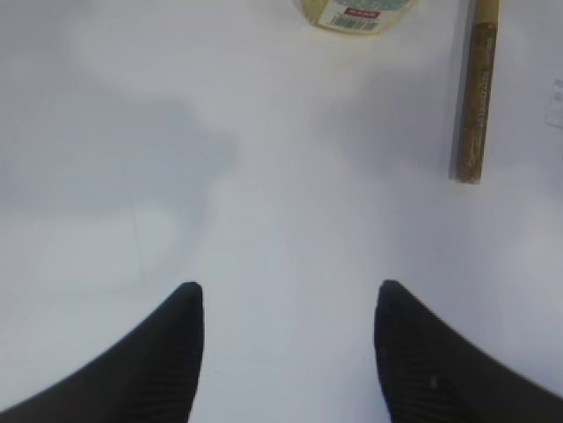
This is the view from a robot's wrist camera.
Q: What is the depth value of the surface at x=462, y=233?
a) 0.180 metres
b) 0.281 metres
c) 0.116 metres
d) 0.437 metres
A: b) 0.281 metres
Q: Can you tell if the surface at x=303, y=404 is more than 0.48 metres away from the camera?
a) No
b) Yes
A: a) No
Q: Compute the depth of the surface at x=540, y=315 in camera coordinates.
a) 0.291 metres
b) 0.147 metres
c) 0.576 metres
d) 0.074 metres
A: a) 0.291 metres
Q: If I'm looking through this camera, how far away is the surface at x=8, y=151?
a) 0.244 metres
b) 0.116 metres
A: a) 0.244 metres
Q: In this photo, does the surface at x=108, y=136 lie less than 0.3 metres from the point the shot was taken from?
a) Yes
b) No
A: a) Yes
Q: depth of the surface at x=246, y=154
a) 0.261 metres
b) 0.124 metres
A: a) 0.261 metres
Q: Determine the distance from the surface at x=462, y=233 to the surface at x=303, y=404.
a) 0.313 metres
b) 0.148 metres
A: b) 0.148 metres
